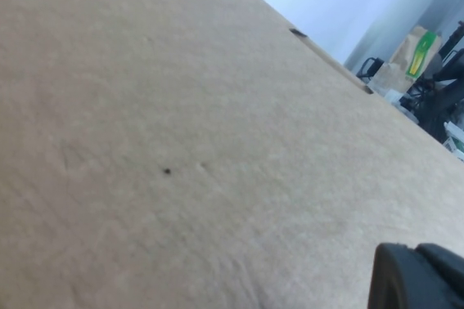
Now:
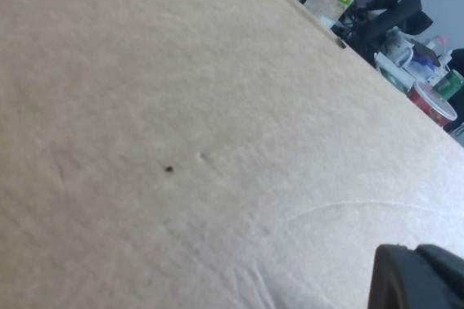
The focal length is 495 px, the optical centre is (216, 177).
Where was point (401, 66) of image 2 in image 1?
out of view
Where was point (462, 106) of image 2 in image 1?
out of view
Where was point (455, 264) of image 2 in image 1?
on the gripper
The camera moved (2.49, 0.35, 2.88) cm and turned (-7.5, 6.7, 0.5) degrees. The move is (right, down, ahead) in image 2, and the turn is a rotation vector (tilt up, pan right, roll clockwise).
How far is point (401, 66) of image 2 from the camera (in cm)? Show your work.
Same point in image 1: out of view, so can't triangulate
Depth by eye: about 130.6 cm
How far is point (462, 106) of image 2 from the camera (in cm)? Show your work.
Same point in image 1: out of view, so can't triangulate
Depth by eye: about 131.9 cm
